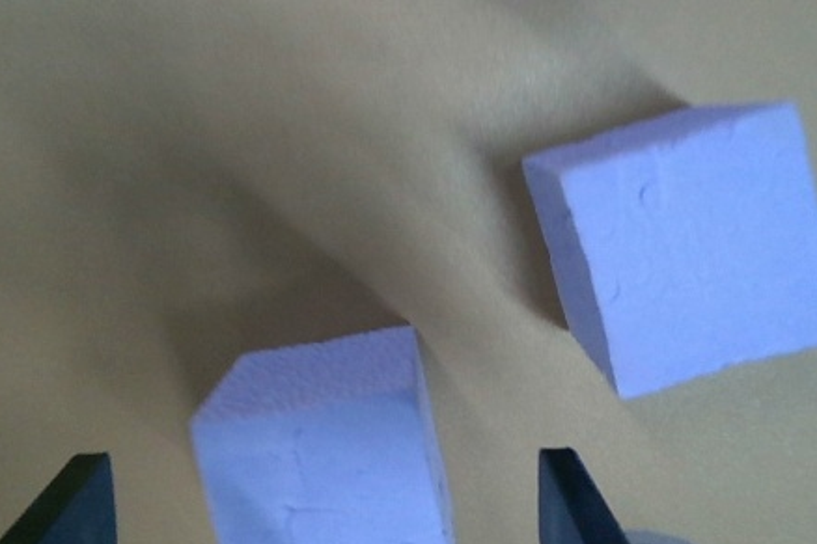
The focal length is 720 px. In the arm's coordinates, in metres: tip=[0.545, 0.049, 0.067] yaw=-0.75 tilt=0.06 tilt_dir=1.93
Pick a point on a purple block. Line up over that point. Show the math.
Purple block: at (316, 440)
Spot straight below the gripper: (335, 427)
Gap right in the image ≈ -0.005 m
Gap up in the image ≈ -0.003 m
Image right, in the arm's axes = (cos(yaw), sin(yaw)) = (cos(-0.75), sin(-0.75)) = (0.732, -0.682)
Image up, in the arm's axes = (-sin(yaw), cos(yaw)) = (0.682, 0.732)
Move = gap right × image right + gap up × image up = -0.005 × (0.732, -0.682) + (-0.003) × (0.682, 0.732) = (-0.006, 0.001) m
Target = tip + move = (0.545, 0.049) + (-0.006, 0.001) = (0.539, 0.050) m
Length of the move = √((-0.006)² + 0.001²) = 0.006 m
Lined up before moving (within 0.02 m)? 0.006 < 0.02, so yes
